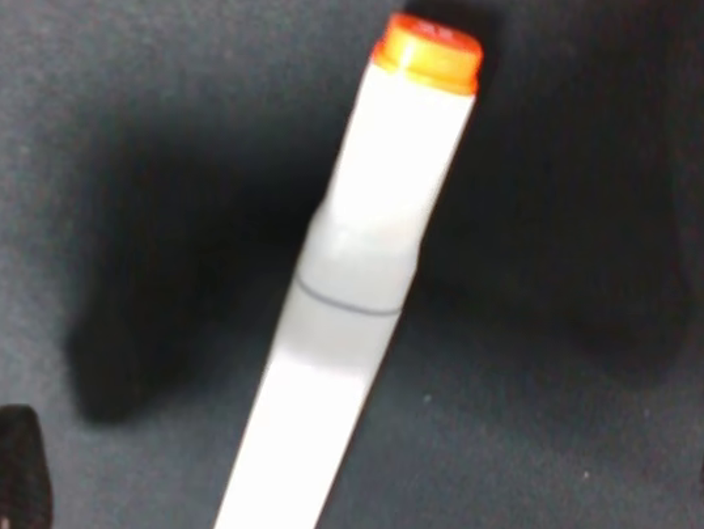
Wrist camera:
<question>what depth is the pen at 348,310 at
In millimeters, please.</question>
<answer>103mm</answer>
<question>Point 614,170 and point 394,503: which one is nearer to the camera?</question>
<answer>point 614,170</answer>
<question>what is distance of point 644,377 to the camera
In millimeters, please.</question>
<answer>126mm</answer>
